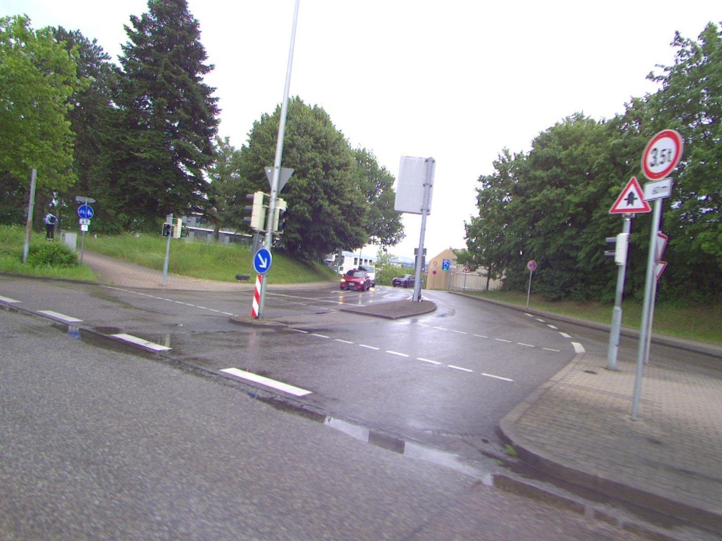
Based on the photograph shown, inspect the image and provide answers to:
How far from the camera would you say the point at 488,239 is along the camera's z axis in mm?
45831

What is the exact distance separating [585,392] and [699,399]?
2.33 m

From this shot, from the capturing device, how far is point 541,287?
107 ft

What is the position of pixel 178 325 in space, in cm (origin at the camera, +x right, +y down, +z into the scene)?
(-391, 113, 978)

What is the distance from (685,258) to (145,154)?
37822 millimetres

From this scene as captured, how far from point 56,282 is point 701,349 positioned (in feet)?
80.7

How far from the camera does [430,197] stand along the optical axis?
2508 cm

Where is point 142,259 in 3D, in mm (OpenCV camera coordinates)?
(-13103, -625, 27626)

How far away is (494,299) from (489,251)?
1062 cm

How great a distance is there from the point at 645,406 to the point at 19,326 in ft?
33.4

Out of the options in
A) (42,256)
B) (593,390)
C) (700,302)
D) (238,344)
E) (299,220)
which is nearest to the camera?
(593,390)

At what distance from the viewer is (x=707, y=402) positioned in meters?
6.86

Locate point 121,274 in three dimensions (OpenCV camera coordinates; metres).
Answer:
(-11.50, 0.18, 22.21)

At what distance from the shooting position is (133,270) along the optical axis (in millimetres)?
23932

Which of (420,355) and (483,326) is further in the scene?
(483,326)

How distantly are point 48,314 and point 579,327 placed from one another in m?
19.3

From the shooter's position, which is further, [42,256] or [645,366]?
[42,256]

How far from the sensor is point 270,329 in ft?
34.8

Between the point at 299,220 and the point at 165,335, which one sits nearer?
the point at 165,335

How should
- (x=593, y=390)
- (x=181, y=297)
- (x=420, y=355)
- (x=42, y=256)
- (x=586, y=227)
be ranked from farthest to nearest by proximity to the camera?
(x=586, y=227), (x=42, y=256), (x=181, y=297), (x=420, y=355), (x=593, y=390)

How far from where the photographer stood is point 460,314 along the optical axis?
2043cm

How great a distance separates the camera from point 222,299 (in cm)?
1791

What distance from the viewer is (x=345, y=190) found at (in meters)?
37.2
